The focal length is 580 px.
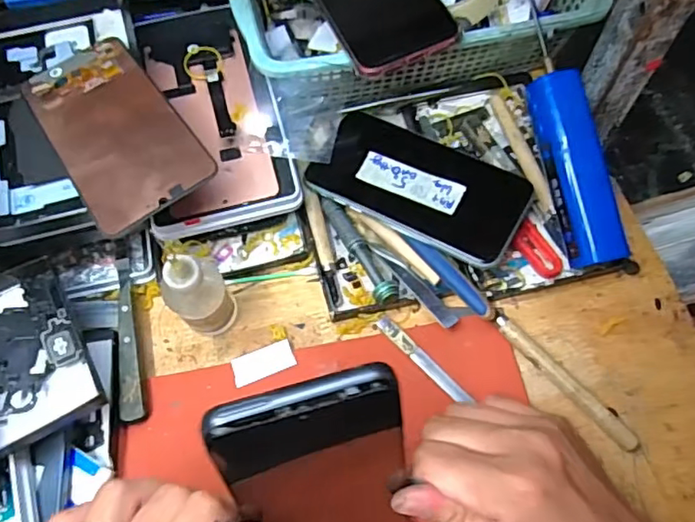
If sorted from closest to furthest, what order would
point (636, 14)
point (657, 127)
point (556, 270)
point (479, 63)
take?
1. point (636, 14)
2. point (556, 270)
3. point (479, 63)
4. point (657, 127)

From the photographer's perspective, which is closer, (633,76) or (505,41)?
(633,76)

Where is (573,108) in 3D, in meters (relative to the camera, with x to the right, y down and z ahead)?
(0.150, -0.101, 0.386)

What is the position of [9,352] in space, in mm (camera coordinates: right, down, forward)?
(-196, 53, 336)

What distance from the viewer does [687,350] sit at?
377mm

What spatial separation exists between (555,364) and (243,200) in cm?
22.6

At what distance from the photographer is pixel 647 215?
0.52 meters

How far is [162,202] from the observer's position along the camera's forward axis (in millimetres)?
324

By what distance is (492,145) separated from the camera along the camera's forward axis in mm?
437

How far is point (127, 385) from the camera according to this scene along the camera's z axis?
356 mm

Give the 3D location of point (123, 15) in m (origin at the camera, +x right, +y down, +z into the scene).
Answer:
(-0.159, -0.174, 0.411)

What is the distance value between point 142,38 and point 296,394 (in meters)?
0.34

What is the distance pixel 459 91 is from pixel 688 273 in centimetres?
24.8

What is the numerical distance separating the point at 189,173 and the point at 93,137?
0.238 ft

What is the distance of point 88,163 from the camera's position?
1.113ft

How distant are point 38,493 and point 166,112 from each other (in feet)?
0.76

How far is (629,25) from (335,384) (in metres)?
0.27

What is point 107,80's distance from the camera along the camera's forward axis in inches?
14.74

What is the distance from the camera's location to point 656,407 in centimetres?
36.3

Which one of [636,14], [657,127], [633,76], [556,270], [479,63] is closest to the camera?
[636,14]

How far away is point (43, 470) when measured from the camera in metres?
0.33

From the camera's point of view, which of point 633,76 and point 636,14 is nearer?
point 636,14
